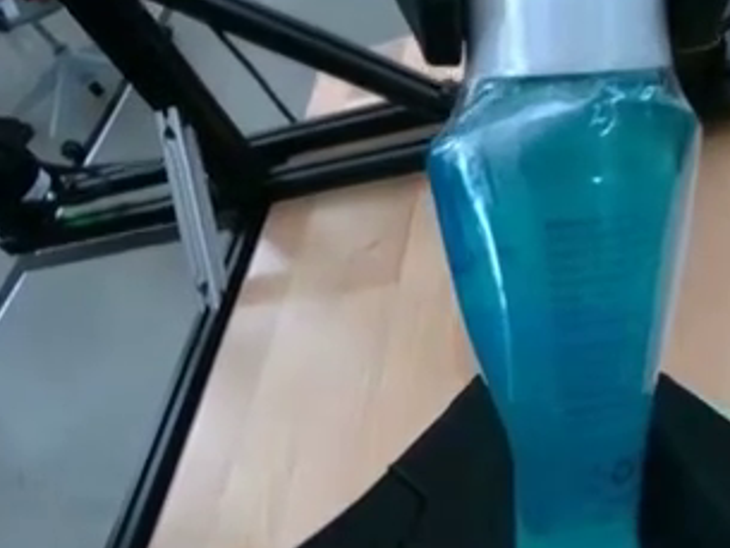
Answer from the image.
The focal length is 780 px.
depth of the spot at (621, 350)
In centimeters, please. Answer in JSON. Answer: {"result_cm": 8.3}
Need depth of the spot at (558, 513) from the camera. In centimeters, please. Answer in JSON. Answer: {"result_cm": 8.8}
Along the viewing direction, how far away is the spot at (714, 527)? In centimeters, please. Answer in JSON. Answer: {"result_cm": 6.8}
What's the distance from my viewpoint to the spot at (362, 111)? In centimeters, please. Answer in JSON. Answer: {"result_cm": 65.2}
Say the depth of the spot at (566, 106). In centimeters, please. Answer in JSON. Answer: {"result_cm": 7.8}
